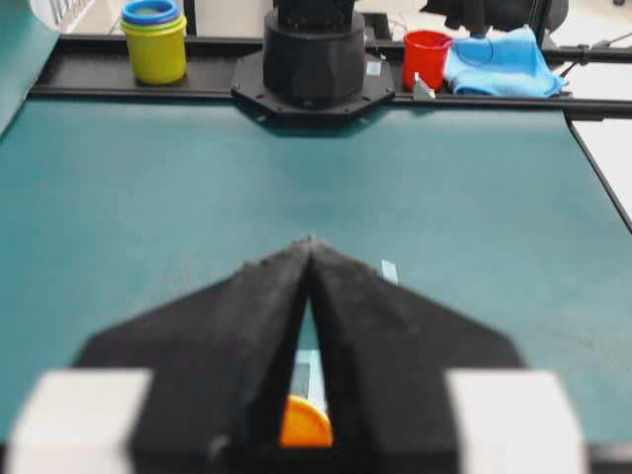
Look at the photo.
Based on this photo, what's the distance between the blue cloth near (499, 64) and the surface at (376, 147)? Estimated: 28.5 centimeters.
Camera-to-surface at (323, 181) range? Looks like 67.7 centimeters.
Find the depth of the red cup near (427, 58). The camera is 82.6 centimeters from the red cup near (427, 58).
